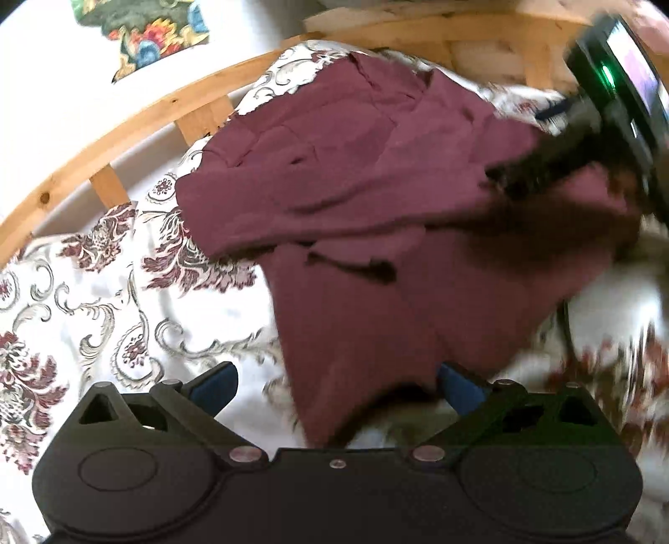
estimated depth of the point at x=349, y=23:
494 mm
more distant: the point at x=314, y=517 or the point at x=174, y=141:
The point at x=174, y=141
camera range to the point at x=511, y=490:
43 mm
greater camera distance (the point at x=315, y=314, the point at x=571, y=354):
The point at x=315, y=314
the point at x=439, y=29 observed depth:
384 mm
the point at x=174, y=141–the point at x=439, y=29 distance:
524 mm
